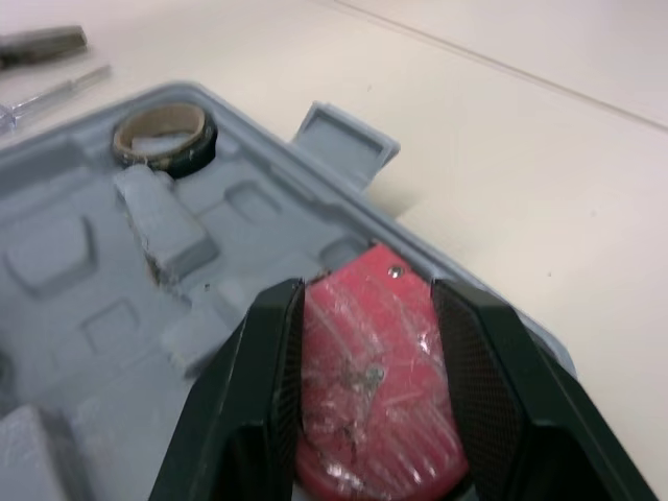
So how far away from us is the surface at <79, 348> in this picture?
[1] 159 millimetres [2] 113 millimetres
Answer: [2] 113 millimetres
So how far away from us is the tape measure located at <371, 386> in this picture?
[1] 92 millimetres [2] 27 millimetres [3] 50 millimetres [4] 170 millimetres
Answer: [1] 92 millimetres
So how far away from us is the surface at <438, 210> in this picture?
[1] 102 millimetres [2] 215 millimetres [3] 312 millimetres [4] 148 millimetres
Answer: [4] 148 millimetres
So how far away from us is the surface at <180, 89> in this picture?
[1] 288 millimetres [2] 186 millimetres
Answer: [2] 186 millimetres
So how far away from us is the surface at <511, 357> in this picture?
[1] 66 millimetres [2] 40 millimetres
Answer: [1] 66 millimetres
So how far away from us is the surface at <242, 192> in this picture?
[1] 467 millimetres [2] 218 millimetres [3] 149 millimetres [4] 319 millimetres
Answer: [3] 149 millimetres
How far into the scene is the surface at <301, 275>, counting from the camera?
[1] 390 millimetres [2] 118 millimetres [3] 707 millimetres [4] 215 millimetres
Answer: [2] 118 millimetres
